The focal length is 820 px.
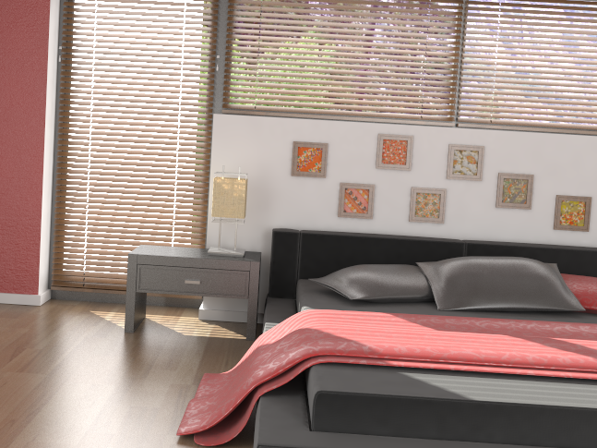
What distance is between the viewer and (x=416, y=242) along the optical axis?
4.59 metres

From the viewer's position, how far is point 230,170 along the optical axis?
471 centimetres

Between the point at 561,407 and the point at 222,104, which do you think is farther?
the point at 222,104

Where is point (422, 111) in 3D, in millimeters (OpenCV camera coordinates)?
(756, -691, 5045)

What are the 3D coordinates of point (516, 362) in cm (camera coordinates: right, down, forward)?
(75, 47, 286)

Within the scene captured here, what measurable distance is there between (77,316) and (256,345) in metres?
1.59

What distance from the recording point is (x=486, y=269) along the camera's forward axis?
160 inches

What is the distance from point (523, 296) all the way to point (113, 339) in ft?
6.70

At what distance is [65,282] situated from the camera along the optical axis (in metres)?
5.04

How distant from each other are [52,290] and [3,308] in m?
0.40

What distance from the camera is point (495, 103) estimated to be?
16.4 ft

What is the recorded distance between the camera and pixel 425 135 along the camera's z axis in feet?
15.5

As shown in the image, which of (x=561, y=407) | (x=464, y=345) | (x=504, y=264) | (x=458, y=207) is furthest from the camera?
(x=458, y=207)

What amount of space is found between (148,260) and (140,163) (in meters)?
0.89

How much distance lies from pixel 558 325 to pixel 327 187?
5.38 feet

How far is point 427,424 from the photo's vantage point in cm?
251

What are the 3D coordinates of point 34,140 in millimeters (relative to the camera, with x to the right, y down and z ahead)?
(-1563, -492, 4765)

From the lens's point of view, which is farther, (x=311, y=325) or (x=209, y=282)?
(x=209, y=282)

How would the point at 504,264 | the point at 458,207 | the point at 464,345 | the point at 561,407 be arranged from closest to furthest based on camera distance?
the point at 561,407 < the point at 464,345 < the point at 504,264 < the point at 458,207

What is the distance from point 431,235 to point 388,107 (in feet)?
2.72

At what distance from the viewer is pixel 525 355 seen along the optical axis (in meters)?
2.92

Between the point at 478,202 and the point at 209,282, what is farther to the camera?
the point at 478,202

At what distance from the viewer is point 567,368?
113 inches
